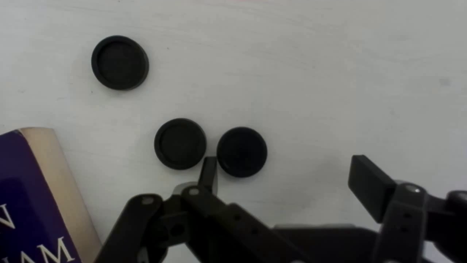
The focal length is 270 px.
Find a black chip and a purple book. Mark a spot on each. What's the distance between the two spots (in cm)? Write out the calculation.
Black chip: pixel (119, 58), depth: about 15.9 cm
Purple book: pixel (47, 232), depth: about 14.2 cm
Offset across the image: about 10.1 cm
Depth offset = 15.9 - 14.2 = 1.7 cm
Distance = sqrt(offset across the image^2 + depth offset^2) = sqrt(10.1^2 + 1.7^2) = 10.2 cm
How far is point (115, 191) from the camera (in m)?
0.170
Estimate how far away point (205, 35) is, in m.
0.165
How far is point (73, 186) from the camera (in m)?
0.163
